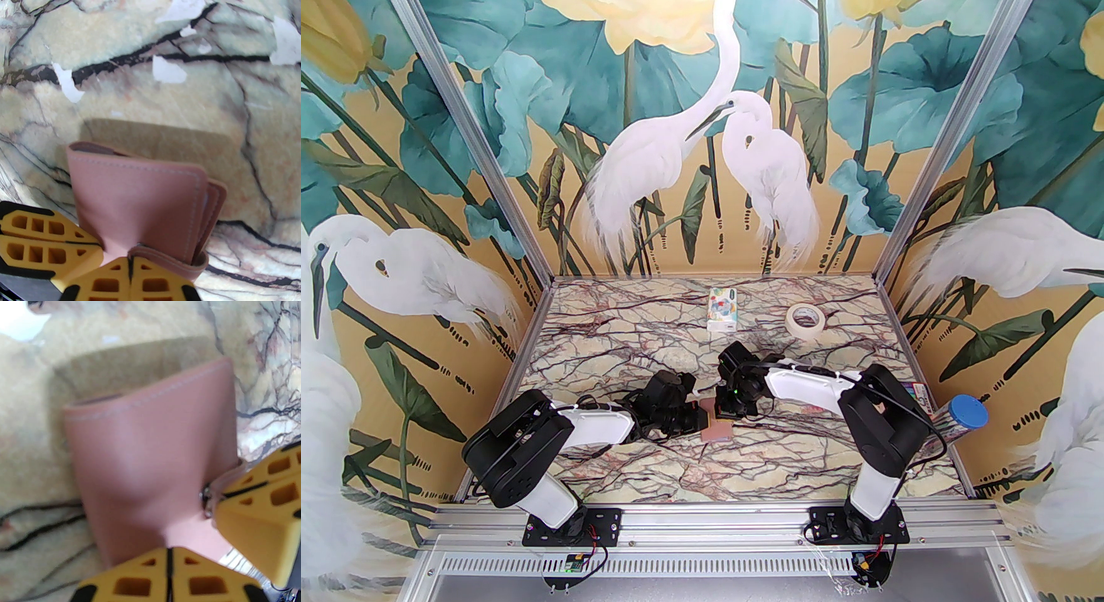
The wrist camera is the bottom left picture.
The small metal snap @ (207, 503) sits 29 millimetres from the gripper's fingertips.
